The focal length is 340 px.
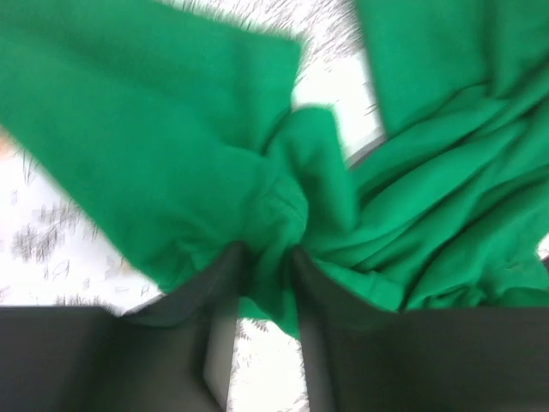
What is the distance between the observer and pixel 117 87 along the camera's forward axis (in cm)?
13.5

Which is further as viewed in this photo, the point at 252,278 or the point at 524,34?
the point at 524,34

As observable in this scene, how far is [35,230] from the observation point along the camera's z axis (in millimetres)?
156

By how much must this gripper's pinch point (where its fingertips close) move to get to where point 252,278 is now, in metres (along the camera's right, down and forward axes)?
(-0.005, 0.013, 0.001)

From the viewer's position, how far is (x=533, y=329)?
3.3cm

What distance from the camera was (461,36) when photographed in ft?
0.57

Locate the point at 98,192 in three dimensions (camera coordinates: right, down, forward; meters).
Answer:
(-0.076, -0.007, 0.151)

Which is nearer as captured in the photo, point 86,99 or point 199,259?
point 86,99

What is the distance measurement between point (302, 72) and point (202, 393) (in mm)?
140

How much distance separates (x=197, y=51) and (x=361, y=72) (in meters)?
0.08

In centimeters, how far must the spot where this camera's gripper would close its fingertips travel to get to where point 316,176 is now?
4.3

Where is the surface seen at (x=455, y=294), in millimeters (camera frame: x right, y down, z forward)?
(134, 61, 237)

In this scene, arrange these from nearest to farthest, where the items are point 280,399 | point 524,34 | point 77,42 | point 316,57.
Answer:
point 77,42 < point 316,57 < point 524,34 < point 280,399

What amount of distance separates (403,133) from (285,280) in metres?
0.11

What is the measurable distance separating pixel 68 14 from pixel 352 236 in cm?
15.7

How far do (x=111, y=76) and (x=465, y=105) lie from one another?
179 mm

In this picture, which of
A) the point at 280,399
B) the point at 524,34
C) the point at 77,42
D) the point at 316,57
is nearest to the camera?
the point at 77,42

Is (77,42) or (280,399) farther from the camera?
(280,399)

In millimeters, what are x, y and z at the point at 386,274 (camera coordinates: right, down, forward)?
(73, 40, 207)

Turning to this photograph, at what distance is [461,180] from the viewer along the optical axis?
184 millimetres

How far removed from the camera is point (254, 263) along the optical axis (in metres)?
0.15

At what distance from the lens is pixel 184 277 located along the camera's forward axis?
0.533ft

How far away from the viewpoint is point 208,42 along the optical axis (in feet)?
0.45

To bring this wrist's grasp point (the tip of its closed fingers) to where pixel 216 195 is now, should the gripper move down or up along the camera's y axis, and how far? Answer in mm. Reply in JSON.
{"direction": "up", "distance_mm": 24}

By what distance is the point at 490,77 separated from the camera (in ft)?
0.60

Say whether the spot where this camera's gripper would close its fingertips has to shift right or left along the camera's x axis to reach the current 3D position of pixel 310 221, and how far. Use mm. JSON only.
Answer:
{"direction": "right", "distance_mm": 23}
